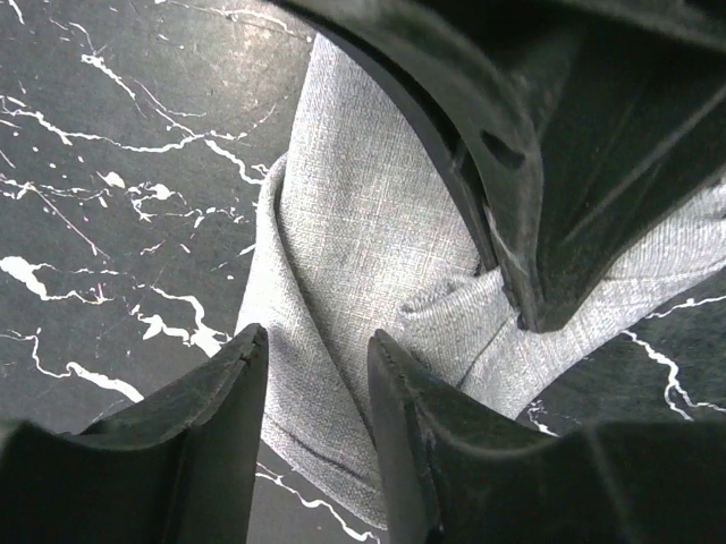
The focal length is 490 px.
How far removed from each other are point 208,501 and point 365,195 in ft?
0.348

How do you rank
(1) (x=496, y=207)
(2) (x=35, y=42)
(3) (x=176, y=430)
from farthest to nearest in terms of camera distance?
(2) (x=35, y=42) → (1) (x=496, y=207) → (3) (x=176, y=430)

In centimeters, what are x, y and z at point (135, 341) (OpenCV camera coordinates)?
(-9.8, 3.0, 20.4)

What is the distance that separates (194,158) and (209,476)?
0.446 feet

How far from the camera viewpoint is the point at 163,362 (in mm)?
203

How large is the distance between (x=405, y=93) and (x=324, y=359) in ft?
0.309

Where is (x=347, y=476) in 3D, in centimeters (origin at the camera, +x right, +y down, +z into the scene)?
(-0.5, 6.7, 16.0)

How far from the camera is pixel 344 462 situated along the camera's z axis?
15.9 centimetres

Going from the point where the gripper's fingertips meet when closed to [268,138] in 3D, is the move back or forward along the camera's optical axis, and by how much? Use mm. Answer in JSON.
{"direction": "forward", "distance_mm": 25}

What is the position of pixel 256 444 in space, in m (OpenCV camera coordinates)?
(-0.028, 0.045, 0.124)

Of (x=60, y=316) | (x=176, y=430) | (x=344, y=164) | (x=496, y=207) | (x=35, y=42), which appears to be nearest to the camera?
(x=176, y=430)

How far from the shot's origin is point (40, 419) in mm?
226

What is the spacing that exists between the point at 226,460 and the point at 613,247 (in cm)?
10.3

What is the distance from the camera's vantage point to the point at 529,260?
112mm

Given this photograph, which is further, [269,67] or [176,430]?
[269,67]

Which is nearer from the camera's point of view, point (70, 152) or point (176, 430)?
point (176, 430)

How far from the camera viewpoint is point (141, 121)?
18.2cm

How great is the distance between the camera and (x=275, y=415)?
161 millimetres

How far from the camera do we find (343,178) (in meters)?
0.156

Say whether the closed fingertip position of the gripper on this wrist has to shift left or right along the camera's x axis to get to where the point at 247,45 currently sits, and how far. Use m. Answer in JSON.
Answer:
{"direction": "left", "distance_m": 0.026}

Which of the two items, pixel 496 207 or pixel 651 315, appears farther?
pixel 651 315

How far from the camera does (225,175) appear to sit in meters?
0.180

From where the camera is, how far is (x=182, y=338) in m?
0.199

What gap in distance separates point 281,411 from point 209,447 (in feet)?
0.289

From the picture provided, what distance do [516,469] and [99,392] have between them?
220 mm

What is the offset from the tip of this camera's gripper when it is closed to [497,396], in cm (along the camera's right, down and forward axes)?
(5.7, 2.0, 1.0)

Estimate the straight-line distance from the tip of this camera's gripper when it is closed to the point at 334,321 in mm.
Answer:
18
